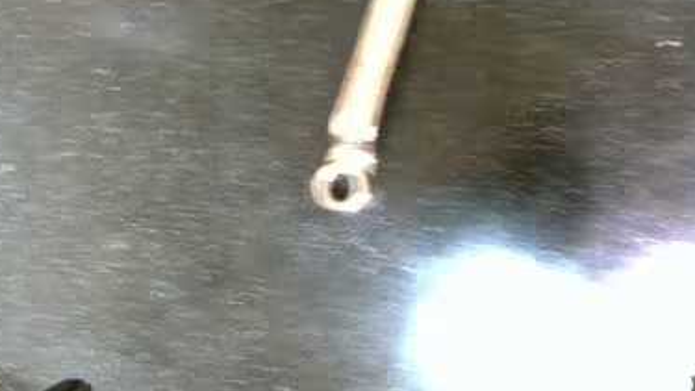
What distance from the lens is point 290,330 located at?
0.770 feet

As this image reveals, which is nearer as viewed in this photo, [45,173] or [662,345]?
[662,345]

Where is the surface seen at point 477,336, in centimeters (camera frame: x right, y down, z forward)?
(4.7, 5.0, 21.2)

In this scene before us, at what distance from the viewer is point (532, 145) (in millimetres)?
202

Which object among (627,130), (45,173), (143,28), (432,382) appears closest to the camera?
(627,130)

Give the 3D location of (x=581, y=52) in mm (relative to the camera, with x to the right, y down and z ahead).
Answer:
(77, -47, 195)

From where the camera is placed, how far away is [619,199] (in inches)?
7.65

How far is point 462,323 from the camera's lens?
21.4cm

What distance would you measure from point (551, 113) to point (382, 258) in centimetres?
7.8

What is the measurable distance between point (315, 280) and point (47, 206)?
126mm

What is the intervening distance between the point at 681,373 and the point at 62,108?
25.8cm

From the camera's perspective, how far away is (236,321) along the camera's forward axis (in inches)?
9.51

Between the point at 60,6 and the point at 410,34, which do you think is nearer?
the point at 410,34

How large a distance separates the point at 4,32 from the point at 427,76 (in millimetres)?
186

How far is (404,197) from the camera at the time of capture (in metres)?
0.22

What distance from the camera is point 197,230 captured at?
0.24m

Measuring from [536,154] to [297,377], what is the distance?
0.406 feet

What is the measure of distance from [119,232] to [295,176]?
0.08 m

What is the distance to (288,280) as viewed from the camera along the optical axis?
233mm

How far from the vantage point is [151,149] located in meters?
0.25

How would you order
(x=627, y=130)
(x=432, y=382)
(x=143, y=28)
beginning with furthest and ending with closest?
(x=143, y=28) → (x=432, y=382) → (x=627, y=130)

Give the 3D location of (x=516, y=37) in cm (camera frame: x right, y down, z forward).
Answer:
(5.7, -5.3, 20.1)
